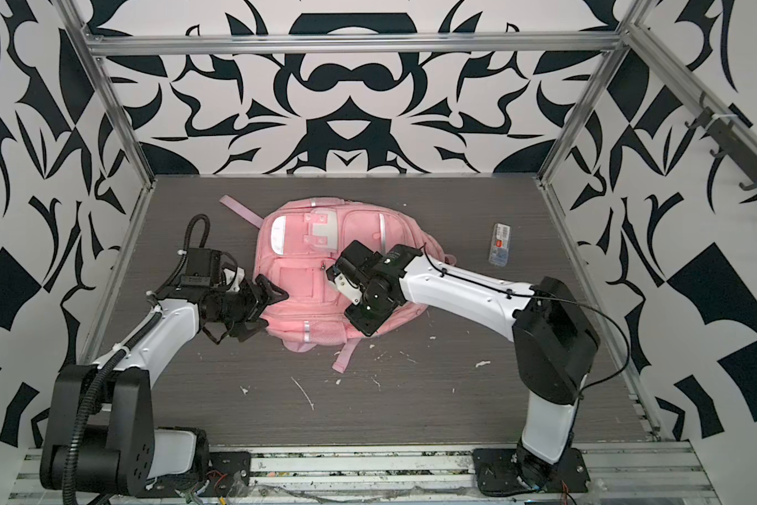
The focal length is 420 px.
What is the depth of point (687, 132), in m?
0.797
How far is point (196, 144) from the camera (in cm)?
119.7
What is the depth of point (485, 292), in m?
0.539
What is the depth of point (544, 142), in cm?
120.7
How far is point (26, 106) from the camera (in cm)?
79.3
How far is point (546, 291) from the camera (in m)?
0.508
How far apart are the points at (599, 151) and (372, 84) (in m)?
0.593
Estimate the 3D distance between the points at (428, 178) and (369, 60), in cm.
41.8
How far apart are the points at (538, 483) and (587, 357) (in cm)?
29.2
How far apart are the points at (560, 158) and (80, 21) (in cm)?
126.7
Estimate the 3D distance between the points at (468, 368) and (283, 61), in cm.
81.5
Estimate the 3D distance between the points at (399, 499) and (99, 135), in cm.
103.5
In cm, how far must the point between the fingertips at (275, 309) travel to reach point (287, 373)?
13.5
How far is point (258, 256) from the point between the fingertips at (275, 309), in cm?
15.8
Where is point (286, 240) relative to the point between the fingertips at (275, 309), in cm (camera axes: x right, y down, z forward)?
1.1, -13.8, 10.9
